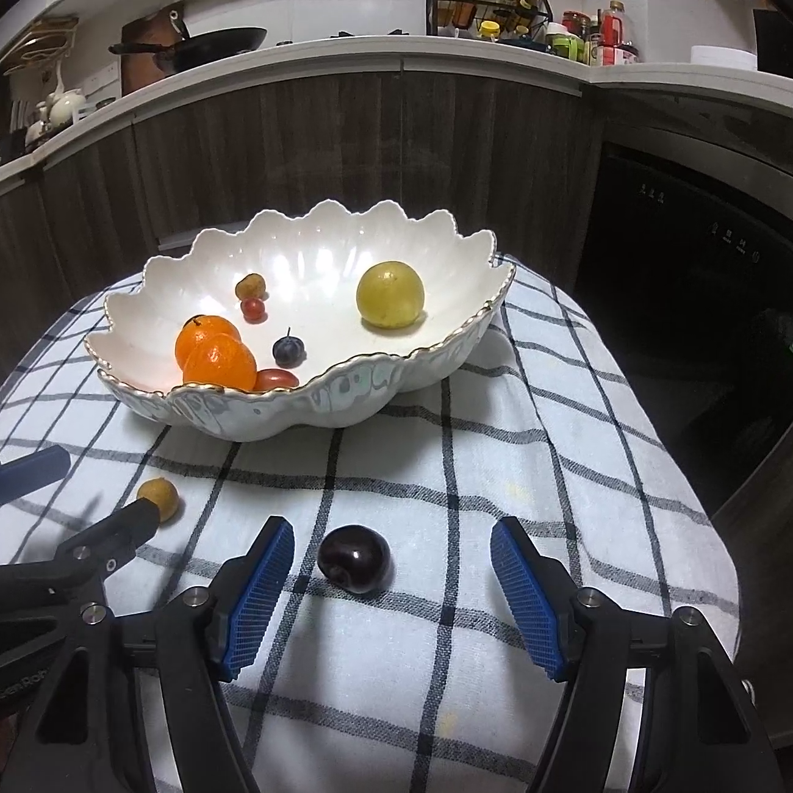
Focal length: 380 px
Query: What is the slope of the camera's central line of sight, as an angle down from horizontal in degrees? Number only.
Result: 42
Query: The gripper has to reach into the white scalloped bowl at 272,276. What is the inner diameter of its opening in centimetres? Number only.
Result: 27.5
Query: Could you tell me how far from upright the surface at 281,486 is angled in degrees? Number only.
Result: 90
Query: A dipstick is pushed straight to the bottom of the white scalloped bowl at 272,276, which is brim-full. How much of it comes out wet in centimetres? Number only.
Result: 6.2
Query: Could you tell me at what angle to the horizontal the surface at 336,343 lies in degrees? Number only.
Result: 2
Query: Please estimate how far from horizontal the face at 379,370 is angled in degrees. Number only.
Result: 73
